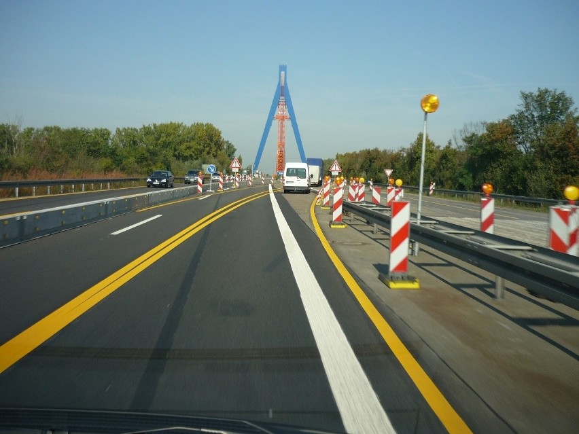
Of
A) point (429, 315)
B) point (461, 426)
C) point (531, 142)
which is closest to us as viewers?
point (461, 426)

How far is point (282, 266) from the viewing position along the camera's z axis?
973cm

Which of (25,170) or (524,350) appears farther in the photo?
(25,170)

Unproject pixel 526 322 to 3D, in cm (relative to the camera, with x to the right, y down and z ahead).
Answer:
(286, 127, 647)

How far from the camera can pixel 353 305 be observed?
6891 millimetres

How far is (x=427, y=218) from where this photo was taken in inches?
485

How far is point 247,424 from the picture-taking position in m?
2.71

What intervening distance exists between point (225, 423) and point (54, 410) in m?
0.94

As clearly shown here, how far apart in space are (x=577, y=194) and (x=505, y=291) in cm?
178

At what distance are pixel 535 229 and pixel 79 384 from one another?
17.5 meters

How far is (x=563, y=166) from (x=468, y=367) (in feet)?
119

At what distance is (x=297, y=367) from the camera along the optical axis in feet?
15.4

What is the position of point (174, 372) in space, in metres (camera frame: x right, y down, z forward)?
(-0.96, 1.30, 4.50)

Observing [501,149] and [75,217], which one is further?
[501,149]

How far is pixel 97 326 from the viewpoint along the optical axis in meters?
5.77

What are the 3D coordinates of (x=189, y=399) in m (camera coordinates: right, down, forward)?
(-0.73, 1.34, 3.96)

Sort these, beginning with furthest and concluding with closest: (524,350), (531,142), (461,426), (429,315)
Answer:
1. (531,142)
2. (429,315)
3. (524,350)
4. (461,426)

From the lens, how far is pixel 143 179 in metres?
54.2

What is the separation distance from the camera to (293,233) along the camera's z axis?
14883 mm

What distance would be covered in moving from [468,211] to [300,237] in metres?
16.8

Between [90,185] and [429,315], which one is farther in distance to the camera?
[90,185]

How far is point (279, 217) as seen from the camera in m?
20.4

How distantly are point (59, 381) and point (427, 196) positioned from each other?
47.4m
